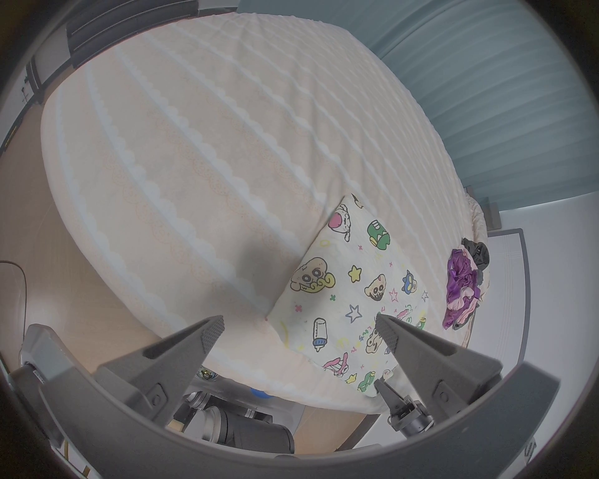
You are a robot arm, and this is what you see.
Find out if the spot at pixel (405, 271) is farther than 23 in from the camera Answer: no
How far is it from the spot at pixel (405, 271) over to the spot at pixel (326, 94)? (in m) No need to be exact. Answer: They're about 0.39 m apart.
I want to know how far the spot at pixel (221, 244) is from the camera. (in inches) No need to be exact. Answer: Depth: 6 in.
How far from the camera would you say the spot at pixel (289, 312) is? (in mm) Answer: It's roughly 143 mm from the lens.
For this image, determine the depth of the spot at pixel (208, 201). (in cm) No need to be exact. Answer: Maybe 16 cm.
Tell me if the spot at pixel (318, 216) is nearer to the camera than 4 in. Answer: no
